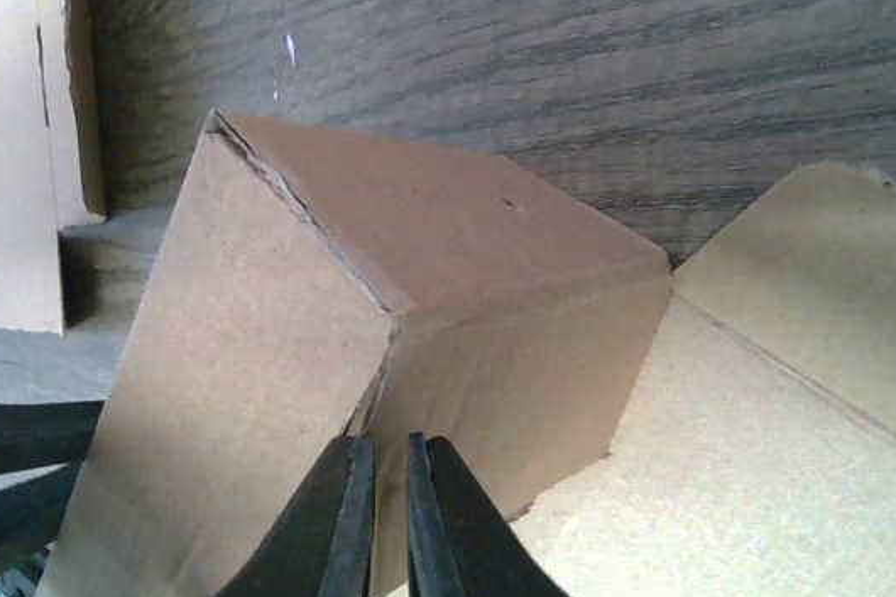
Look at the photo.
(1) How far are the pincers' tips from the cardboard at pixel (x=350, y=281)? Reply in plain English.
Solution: Looks like 3.0 centimetres.
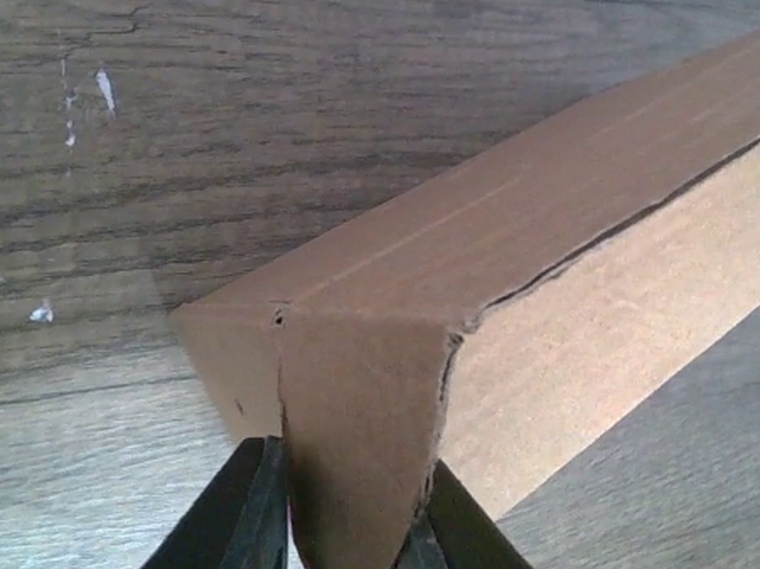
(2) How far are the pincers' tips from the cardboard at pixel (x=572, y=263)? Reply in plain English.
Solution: Looks like 5.1 centimetres.
